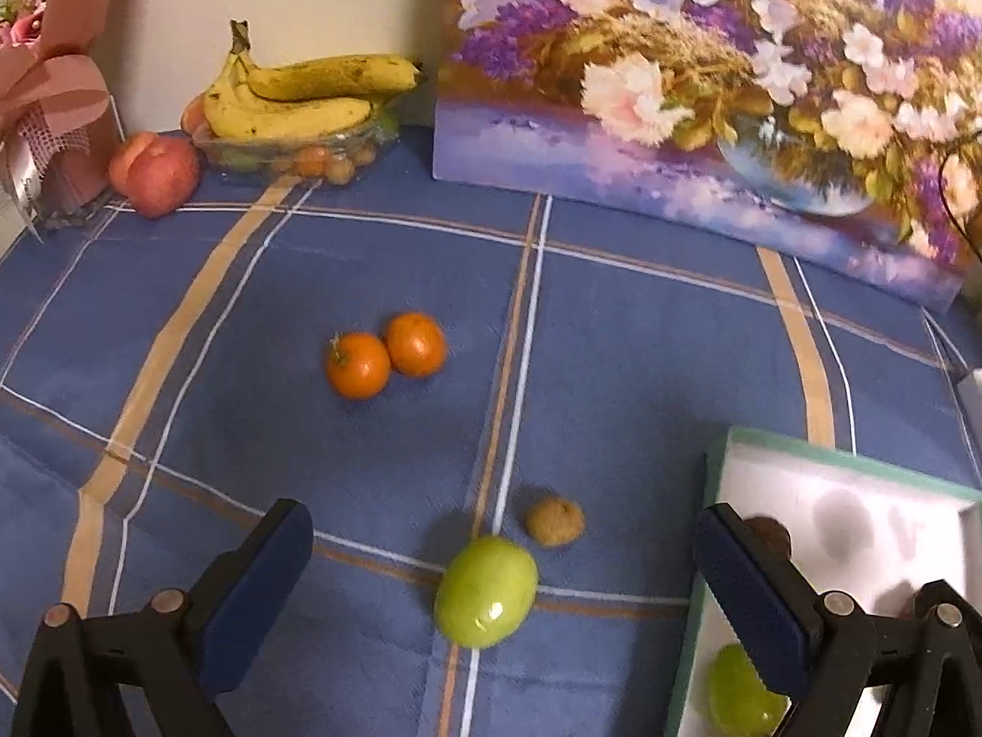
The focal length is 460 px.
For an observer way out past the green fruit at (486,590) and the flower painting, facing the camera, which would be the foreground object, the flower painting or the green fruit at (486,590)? the flower painting
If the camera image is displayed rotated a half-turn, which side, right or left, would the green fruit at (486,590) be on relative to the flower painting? right
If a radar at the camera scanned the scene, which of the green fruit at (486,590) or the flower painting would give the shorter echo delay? the green fruit
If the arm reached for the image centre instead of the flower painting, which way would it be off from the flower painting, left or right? left
